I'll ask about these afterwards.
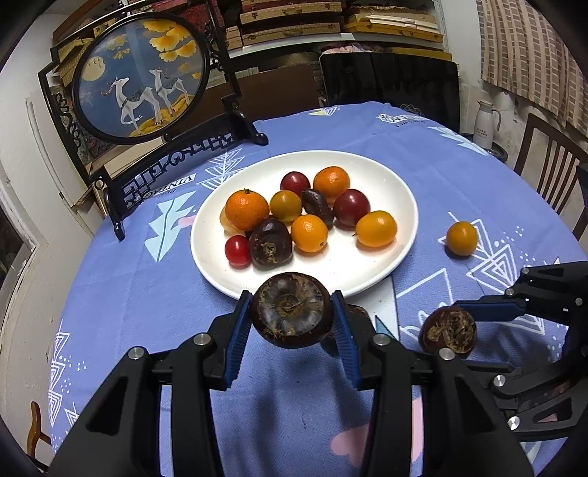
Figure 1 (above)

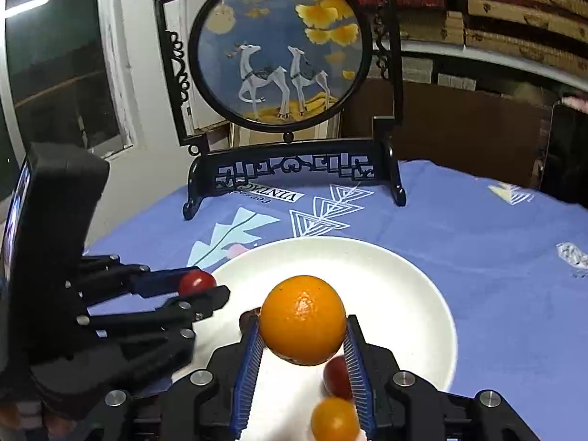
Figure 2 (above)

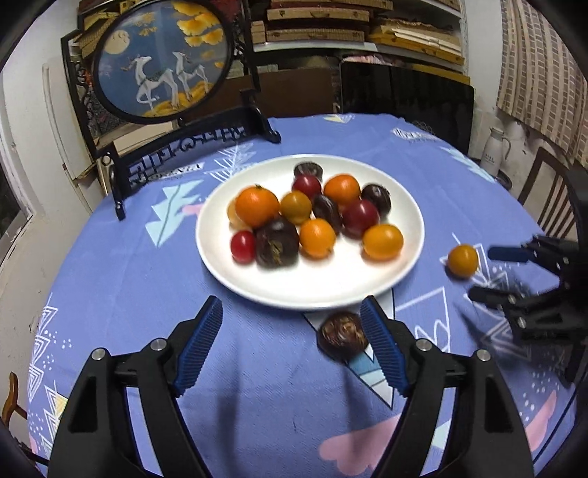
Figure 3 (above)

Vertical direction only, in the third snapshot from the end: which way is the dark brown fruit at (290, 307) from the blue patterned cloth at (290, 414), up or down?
up

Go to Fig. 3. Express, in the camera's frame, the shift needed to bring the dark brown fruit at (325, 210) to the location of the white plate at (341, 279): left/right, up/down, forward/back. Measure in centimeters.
right 1.2 cm, then down 6.8 cm, then back 2.1 cm

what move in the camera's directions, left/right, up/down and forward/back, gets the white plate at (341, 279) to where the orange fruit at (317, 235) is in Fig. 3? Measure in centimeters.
left 2.3 cm, then up 4.2 cm, then forward 0.3 cm

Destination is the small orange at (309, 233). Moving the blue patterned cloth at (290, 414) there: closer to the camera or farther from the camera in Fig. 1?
farther

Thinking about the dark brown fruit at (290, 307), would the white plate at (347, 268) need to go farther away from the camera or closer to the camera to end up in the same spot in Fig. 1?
closer

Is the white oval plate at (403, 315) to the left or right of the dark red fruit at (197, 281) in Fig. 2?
right

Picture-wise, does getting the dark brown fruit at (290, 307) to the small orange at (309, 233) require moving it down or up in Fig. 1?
up

